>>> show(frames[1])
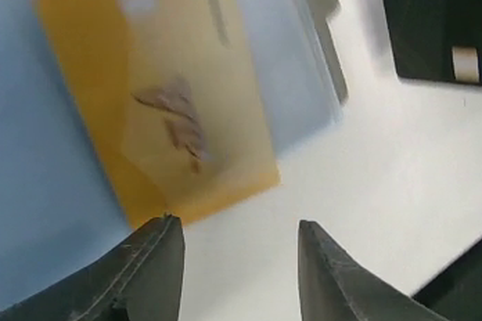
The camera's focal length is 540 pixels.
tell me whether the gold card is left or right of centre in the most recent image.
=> left
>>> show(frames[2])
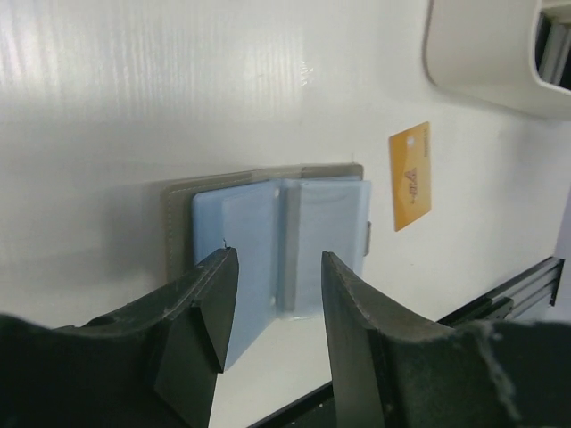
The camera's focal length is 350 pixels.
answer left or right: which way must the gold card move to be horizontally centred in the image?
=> left
